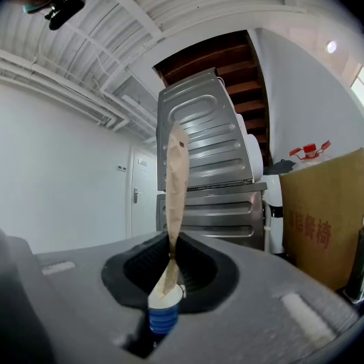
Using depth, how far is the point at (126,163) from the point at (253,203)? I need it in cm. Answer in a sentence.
From the point at (126,163) to the point at (253,203) it is 221.9 cm.
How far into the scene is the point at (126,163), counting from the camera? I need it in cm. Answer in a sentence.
The z-distance from the camera to the point at (126,163) is 203.0 cm.
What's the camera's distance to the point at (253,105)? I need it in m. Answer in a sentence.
The point at (253,105) appears at a camera distance of 1.205 m.
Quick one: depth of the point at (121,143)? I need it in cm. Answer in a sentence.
The camera is separated from the point at (121,143) by 194.2 cm.
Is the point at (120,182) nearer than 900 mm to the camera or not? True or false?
false
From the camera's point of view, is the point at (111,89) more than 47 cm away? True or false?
true
